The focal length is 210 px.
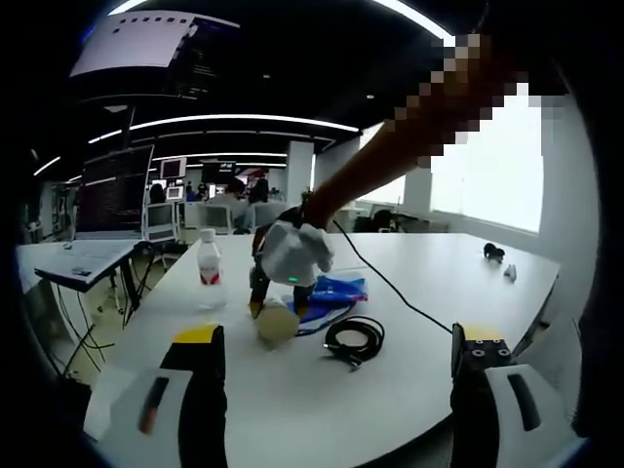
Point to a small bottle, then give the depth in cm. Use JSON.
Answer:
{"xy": [206, 270], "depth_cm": 36.6}

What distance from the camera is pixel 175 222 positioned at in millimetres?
2245

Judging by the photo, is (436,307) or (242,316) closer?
(242,316)

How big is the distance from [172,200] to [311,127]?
3.961m

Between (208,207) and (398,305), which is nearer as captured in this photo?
(398,305)

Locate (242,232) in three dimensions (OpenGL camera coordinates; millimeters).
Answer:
(-1107, 103, -2389)

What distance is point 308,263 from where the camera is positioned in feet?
0.775

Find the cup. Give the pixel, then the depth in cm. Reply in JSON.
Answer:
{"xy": [277, 320], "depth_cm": 31.3}

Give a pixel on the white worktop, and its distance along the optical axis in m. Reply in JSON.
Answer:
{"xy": [409, 322], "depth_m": 0.410}

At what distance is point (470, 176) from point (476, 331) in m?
2.915

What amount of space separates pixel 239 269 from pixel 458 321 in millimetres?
663

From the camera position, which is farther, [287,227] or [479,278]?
[479,278]

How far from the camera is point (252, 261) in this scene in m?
0.721

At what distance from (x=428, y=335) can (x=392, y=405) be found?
0.195 meters

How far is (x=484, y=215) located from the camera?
208.5cm

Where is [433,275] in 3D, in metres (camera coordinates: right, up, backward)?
(0.378, -0.128, -0.695)

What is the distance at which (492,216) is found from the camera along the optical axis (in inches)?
77.27

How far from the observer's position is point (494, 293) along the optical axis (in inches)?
20.52

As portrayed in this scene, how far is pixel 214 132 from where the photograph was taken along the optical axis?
4.242 m

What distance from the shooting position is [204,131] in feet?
13.444
